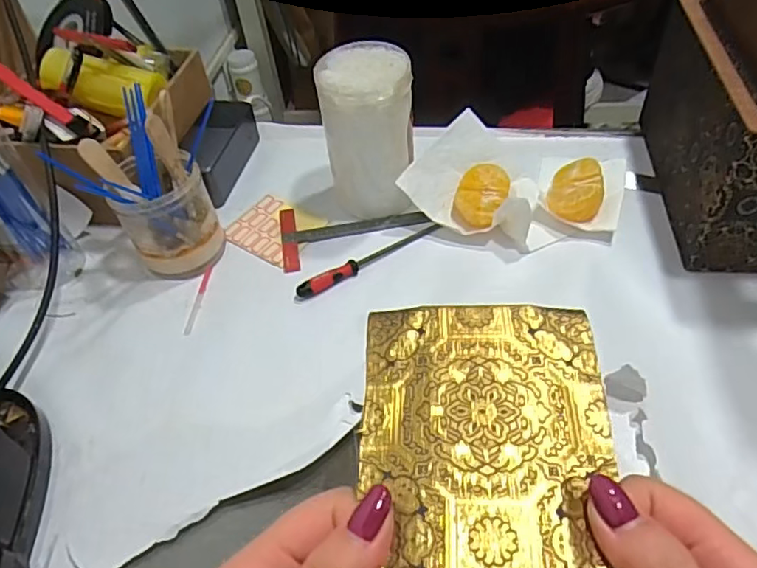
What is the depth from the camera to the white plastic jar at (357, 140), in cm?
55.7
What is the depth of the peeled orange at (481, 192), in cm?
56.6
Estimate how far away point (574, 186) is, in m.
0.541
